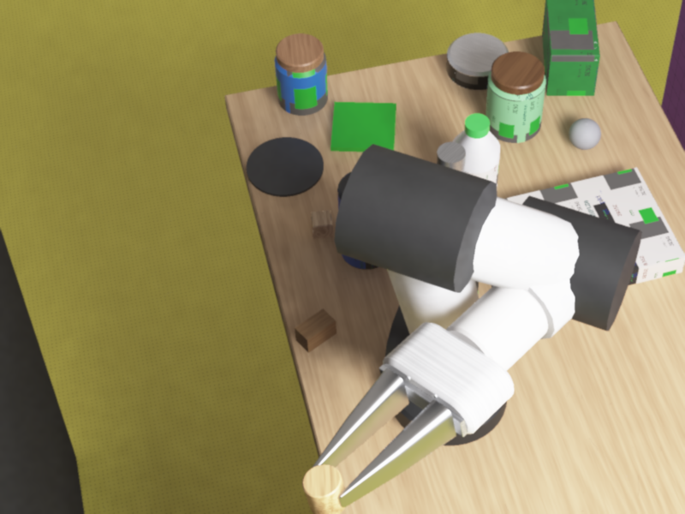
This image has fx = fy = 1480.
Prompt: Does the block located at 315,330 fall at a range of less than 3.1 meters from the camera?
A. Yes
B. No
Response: A. Yes

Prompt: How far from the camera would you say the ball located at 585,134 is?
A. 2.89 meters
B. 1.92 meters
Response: B. 1.92 meters

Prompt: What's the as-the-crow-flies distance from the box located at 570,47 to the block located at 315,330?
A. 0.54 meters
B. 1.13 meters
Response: A. 0.54 meters

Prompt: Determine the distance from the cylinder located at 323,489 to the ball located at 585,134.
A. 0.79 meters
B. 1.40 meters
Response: A. 0.79 meters

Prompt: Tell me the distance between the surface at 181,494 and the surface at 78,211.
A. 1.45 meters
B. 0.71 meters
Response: B. 0.71 meters

